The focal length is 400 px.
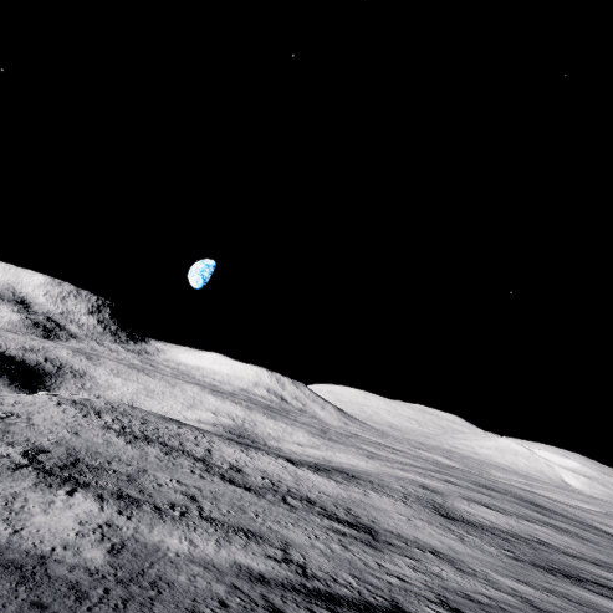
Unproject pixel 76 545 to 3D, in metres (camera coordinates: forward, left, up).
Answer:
(13.60, 8.40, -8.80)

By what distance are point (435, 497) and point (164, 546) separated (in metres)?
51.7

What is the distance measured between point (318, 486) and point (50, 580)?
3372 cm

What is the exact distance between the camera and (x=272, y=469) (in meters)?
43.1

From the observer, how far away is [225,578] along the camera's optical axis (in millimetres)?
13859

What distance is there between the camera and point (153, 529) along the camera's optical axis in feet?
56.5

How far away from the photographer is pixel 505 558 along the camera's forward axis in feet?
104

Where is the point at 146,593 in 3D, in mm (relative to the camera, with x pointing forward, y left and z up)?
(11211, 4836, -8719)

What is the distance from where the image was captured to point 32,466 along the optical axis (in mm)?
21704

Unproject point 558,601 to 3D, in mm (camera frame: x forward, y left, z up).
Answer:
(22719, -14671, -17383)

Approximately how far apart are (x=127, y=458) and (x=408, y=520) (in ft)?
86.1

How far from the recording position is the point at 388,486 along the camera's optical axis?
5553 cm

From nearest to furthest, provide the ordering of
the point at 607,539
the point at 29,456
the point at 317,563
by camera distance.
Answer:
the point at 317,563 < the point at 29,456 < the point at 607,539

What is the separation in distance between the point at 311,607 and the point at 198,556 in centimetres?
532

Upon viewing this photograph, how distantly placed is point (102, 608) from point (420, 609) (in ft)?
40.6

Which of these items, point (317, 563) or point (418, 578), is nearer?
point (317, 563)

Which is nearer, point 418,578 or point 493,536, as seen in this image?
point 418,578

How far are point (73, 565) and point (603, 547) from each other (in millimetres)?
73557

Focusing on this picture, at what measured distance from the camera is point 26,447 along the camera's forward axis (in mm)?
25861

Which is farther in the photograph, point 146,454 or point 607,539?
point 607,539

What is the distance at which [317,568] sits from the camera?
1748 centimetres

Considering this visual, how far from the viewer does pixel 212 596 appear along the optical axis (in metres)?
12.1

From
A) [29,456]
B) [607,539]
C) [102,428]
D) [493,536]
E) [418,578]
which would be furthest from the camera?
[607,539]
